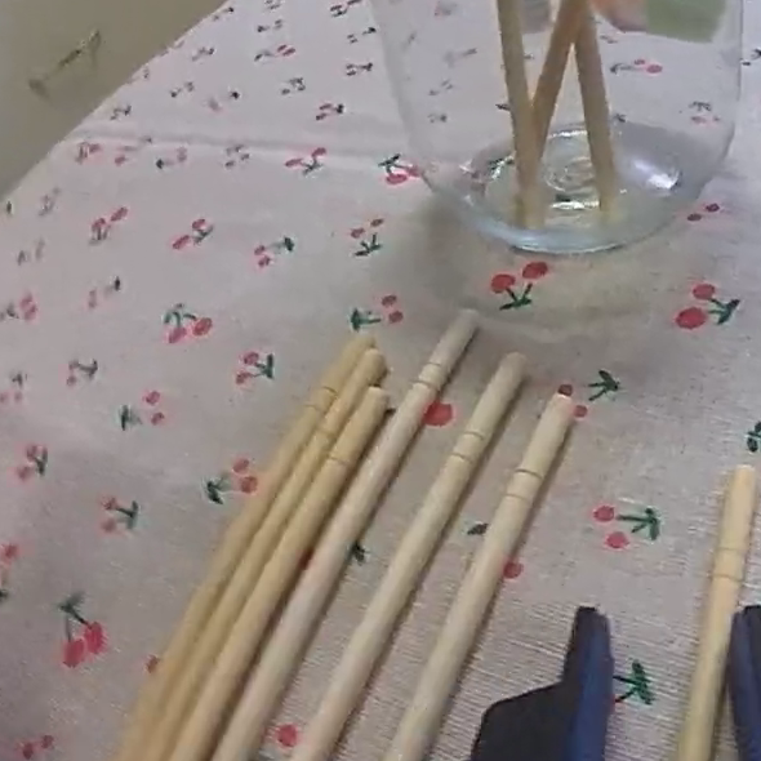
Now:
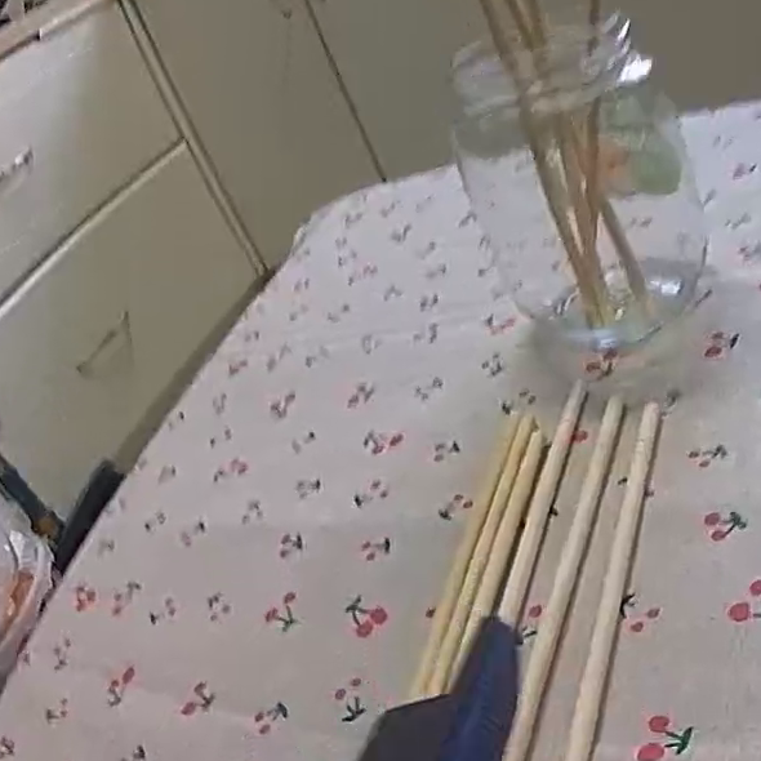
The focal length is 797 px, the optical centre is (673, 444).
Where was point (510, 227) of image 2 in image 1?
[413, 40]
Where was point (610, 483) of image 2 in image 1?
[459, 526]
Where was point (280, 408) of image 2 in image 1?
[102, 228]
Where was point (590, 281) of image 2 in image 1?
[526, 156]
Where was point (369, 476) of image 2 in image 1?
[151, 379]
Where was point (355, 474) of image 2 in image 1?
[137, 368]
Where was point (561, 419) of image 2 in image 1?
[423, 371]
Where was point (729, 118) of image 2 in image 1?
out of view
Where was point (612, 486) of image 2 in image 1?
[459, 534]
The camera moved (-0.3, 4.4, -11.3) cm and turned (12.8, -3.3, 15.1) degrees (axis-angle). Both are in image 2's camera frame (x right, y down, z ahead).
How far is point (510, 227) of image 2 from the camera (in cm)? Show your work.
Match in image 1: (413, 40)
Lens distortion: too large to triangulate
Depth by eye: about 27.7 cm
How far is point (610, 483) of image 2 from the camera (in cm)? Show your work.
Match in image 1: (459, 526)
Lens distortion: small
With the camera's turn undone = (459, 526) rotated by (-12.8, 3.3, -15.1) degrees = (550, 760)
Disparity in y = 760 - 483 = 277 px
Pixels from centre = 760 - 444 = 316 px
Depth = (focal length * move down - pixels from centre * move ahead) / disparity = (797 * 4.4 - 316 * (-11.3)) / 277 = (3506.8 - (-3570.8)) / 277 = 7077.6 / 277 = 25.6 cm
